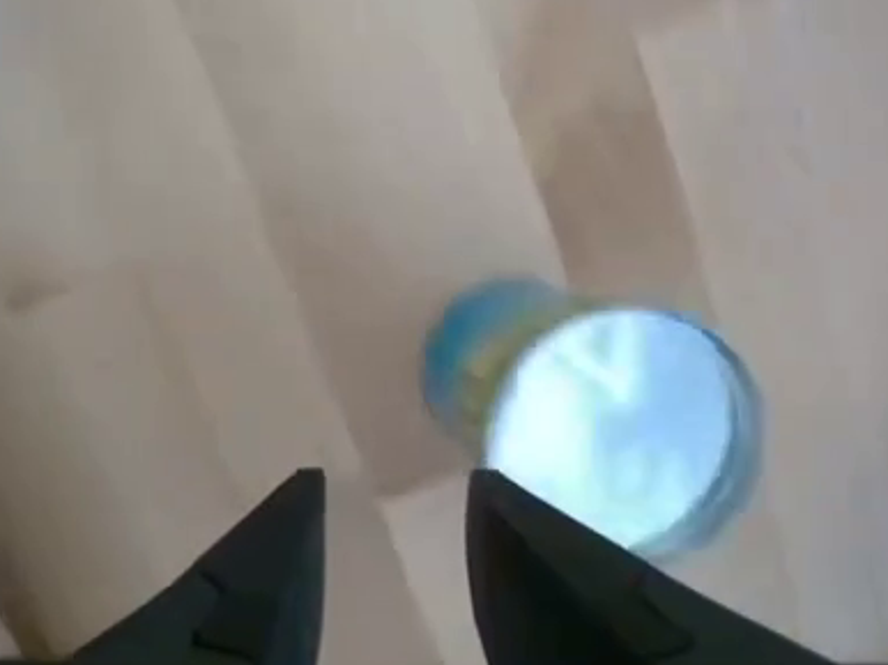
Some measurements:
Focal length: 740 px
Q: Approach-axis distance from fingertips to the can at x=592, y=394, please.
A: Around 6.7 centimeters to go.
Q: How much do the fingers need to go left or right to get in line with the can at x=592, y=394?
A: Should be 5.0 centimeters to the right.
